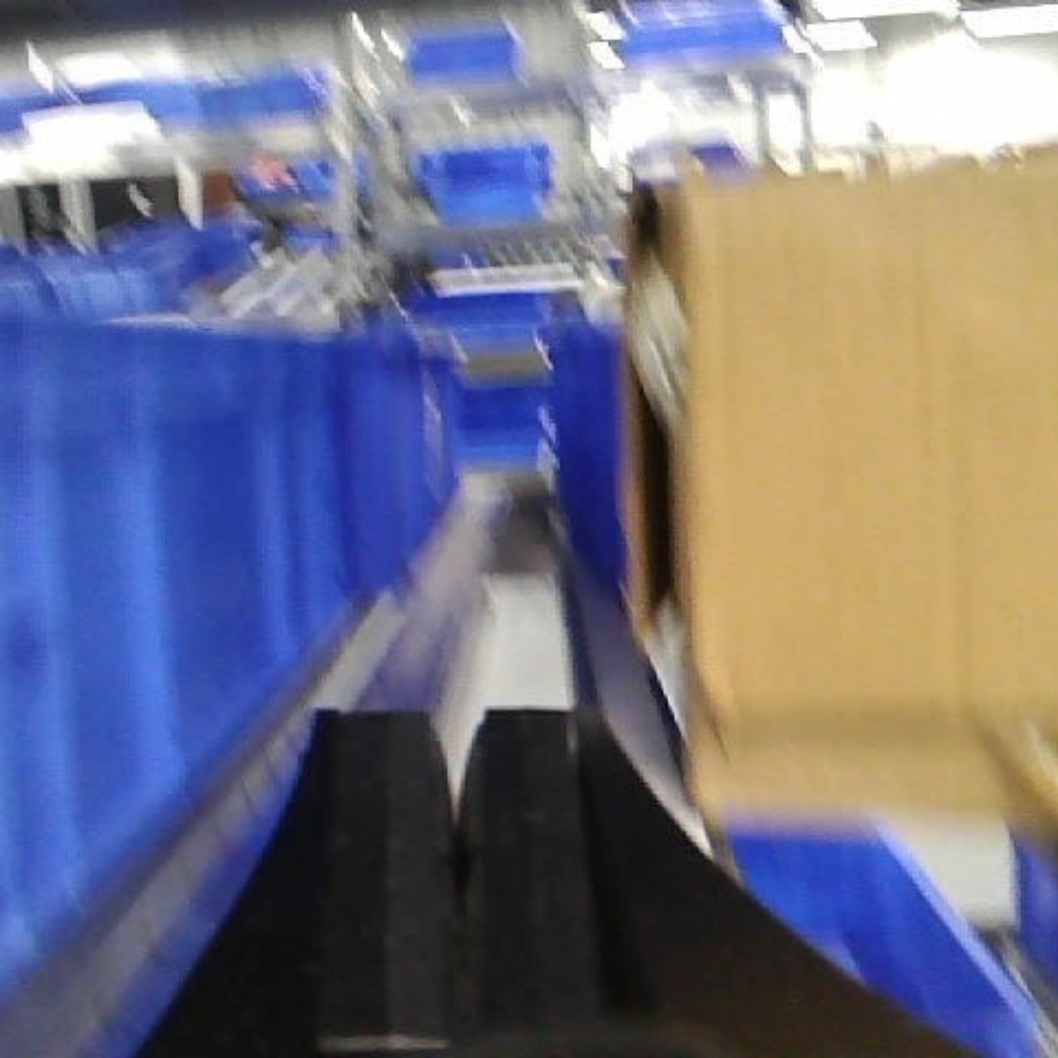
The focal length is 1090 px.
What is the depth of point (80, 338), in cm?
28.4
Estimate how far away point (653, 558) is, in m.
0.337
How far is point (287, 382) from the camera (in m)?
0.480
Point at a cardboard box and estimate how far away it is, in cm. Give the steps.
Position in the image: (891, 508)
Endpoints: (891, 181), (891, 805)
Size in the image = 805 - 181 = 624 px
Physical size ≈ 16.8 cm
Distance from the camera = focal length × physical size / size in the image = 1090 × 16.8 / 624 = 29.3 cm
